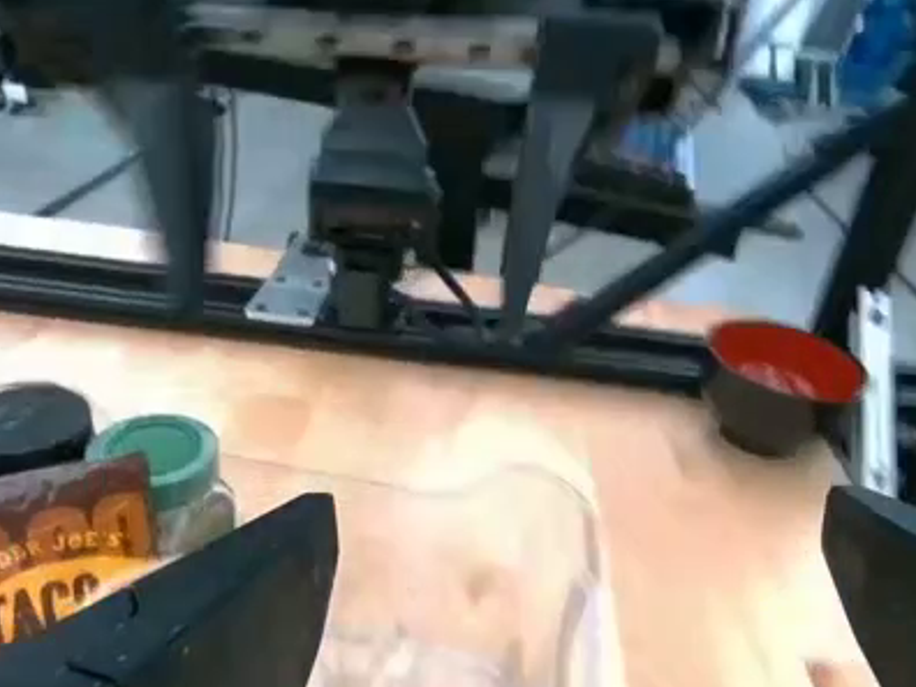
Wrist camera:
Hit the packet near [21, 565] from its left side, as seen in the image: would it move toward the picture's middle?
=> Yes.
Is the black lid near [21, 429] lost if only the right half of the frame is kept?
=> Yes.
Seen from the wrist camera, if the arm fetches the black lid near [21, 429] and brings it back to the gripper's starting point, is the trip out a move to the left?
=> Yes.
